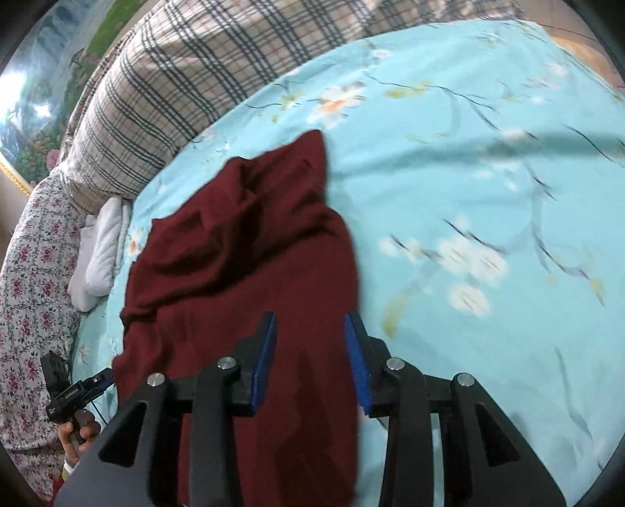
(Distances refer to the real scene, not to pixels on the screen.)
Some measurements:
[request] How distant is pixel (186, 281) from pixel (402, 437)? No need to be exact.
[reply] Around 0.26 meters.
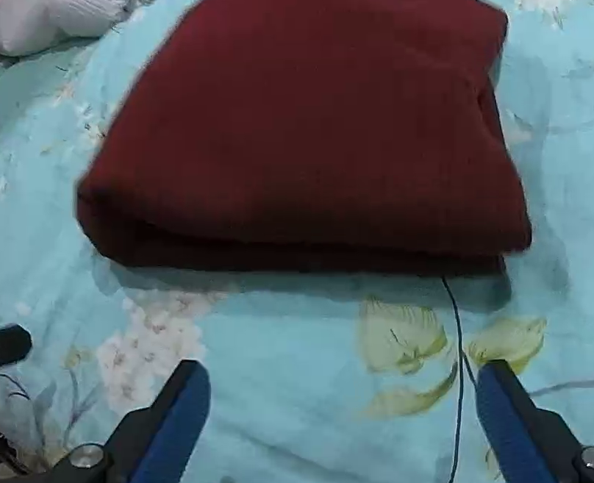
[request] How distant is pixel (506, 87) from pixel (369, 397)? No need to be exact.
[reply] Around 0.21 meters.
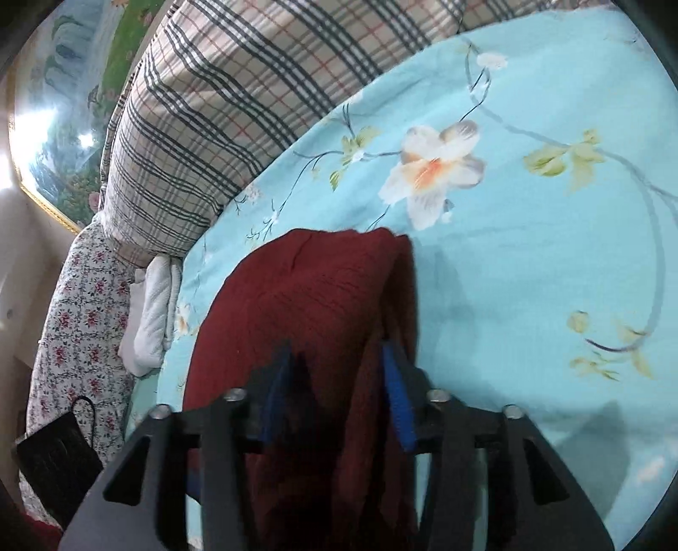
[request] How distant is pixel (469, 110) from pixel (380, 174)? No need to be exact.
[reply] Around 0.11 meters.
